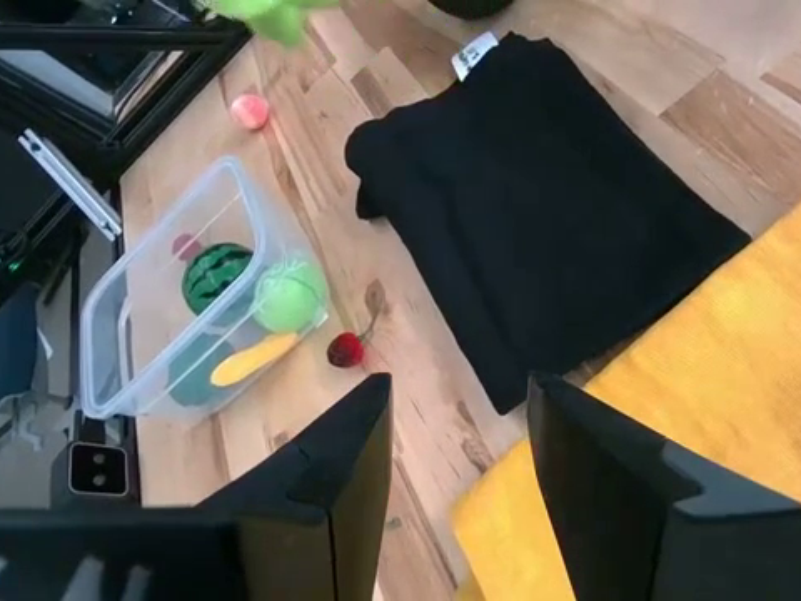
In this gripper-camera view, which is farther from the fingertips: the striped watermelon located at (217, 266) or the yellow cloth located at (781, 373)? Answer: striped watermelon
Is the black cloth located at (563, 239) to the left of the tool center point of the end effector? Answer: no
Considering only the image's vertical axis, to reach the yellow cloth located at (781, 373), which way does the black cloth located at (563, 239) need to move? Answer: down
